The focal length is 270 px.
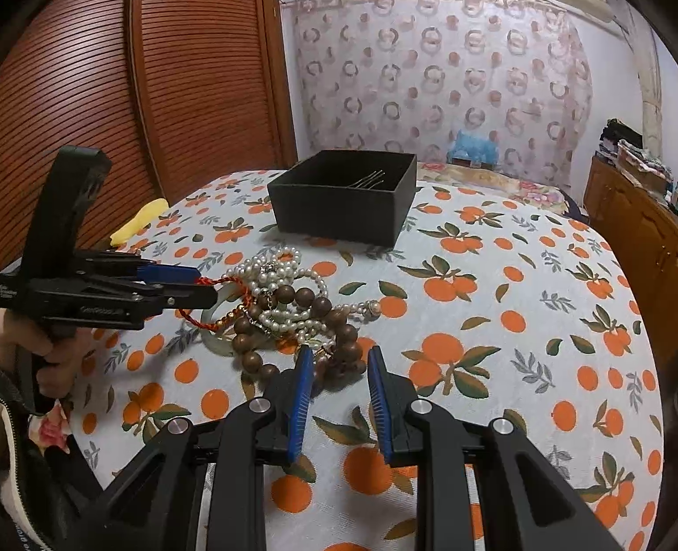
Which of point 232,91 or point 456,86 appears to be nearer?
point 232,91

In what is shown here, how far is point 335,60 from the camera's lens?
1.67m

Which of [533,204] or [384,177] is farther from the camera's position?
[533,204]

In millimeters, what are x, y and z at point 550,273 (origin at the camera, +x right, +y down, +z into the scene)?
(203, -5, 202)

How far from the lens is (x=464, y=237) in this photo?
0.25m

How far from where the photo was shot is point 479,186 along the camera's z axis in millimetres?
1093

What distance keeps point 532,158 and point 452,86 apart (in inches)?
30.70

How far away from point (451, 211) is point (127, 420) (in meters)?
0.38

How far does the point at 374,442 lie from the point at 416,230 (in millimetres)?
209

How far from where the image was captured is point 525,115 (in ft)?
4.40

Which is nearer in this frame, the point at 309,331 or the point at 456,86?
the point at 309,331

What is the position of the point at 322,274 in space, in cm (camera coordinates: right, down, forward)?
(-1.4, -0.1, 23.0)

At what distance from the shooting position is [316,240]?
271 mm

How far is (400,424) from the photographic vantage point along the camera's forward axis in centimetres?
7.3

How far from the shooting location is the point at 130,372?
162 millimetres

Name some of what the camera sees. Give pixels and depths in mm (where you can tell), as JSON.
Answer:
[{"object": "wooden beads", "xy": [297, 321], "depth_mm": 180}, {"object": "bangle", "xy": [211, 330]}, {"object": "box", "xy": [341, 207], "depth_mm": 239}]

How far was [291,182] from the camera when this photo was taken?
0.29 m

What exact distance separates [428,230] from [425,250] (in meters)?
0.04
